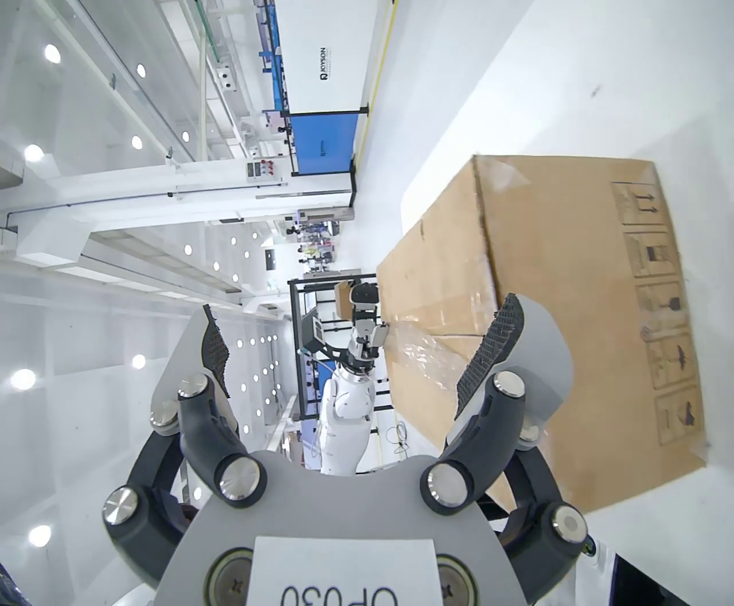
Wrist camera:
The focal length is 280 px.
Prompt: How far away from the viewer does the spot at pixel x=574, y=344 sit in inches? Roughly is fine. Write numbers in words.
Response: Seven inches.

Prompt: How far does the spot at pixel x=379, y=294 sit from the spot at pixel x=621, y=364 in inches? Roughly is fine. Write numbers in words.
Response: Fourteen inches.

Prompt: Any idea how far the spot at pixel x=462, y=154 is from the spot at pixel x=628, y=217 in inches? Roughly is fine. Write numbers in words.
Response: Thirteen inches.

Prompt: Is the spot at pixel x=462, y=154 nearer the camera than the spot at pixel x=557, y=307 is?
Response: No.

